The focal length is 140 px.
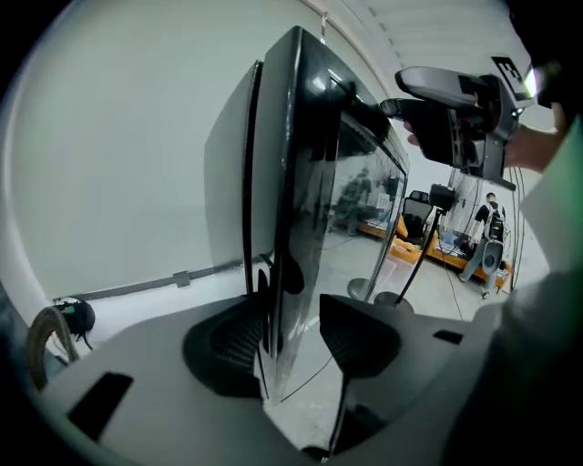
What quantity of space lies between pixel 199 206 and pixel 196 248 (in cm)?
21.1

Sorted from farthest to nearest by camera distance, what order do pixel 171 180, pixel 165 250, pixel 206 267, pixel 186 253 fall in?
pixel 206 267 > pixel 186 253 > pixel 165 250 > pixel 171 180

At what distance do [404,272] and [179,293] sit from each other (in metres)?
1.909

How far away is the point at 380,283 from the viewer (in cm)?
105.3

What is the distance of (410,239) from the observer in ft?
4.904

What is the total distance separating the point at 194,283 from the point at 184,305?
0.142 metres

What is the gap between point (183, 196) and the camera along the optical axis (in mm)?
480

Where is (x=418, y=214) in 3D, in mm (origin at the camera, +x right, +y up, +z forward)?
(1734, 231, 1487)

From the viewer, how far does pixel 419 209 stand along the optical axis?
1.475m

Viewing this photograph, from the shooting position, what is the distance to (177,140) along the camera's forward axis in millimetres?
380

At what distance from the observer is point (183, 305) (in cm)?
48.6

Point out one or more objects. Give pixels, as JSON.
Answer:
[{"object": "fridge door", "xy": [320, 201]}]

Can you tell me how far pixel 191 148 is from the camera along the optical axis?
43.0cm

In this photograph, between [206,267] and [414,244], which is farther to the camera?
[414,244]

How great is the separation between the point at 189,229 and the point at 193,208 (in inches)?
3.98

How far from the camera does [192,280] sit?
62.2 cm

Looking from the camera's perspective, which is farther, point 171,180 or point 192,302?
point 192,302

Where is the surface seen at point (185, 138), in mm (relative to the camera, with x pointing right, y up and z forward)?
(-419, 364, 397)
